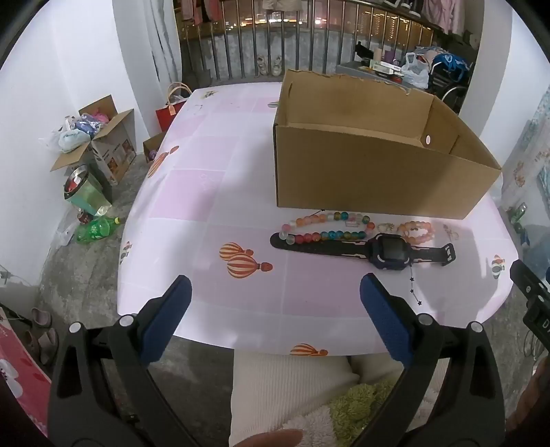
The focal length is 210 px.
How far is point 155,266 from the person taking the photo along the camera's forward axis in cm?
21.9

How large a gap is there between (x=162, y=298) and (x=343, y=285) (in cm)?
17.6

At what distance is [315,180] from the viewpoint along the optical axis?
21.8 centimetres

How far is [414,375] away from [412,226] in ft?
0.806

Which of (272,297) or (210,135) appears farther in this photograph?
(210,135)

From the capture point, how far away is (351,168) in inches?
7.75

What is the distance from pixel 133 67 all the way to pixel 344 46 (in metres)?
1.966

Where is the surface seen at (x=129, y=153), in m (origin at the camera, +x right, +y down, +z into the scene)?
(-0.944, -0.420, 1.072)

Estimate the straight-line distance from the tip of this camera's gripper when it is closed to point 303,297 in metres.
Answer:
0.085

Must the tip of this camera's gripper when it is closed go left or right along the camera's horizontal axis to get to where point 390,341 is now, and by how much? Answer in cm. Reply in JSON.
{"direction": "right", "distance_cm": 4.8}

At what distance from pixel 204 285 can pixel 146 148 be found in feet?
3.984

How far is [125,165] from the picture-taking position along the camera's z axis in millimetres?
1043

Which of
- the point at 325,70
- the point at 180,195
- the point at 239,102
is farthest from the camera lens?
the point at 325,70

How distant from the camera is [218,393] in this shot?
476mm

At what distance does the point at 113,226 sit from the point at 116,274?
263mm

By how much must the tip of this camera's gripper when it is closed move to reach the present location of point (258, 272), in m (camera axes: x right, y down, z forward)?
(-0.018, 0.021, 0.084)

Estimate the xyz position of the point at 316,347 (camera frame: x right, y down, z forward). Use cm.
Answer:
(3.8, 12.1, 17.2)

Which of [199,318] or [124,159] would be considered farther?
[124,159]

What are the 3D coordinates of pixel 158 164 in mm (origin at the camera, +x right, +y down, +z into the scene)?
(-219, -101, 340)

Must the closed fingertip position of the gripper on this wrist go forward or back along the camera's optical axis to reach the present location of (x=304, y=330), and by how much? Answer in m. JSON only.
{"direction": "forward", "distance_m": 0.049}

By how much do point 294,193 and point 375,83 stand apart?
0.267 meters

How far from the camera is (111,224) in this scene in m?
0.792

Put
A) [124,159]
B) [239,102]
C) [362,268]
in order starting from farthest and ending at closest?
[124,159] → [239,102] → [362,268]

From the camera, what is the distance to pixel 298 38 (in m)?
1.561

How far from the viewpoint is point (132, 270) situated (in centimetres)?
21.7

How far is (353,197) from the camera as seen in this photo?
9.17 inches

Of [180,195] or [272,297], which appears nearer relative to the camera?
[272,297]
